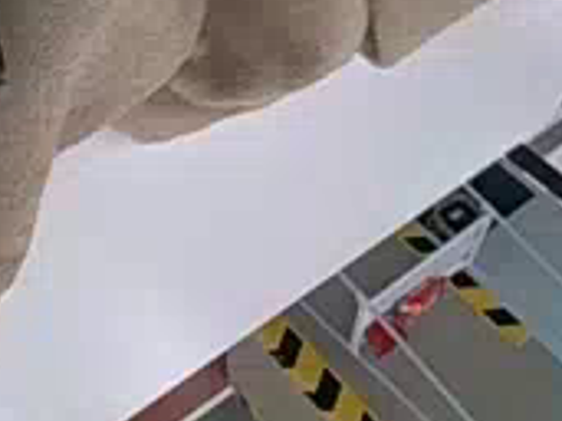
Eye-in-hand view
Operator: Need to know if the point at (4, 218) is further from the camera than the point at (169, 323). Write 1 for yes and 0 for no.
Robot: 0
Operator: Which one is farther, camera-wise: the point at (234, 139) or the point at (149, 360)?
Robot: the point at (149, 360)
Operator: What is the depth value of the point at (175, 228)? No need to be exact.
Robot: 445 mm
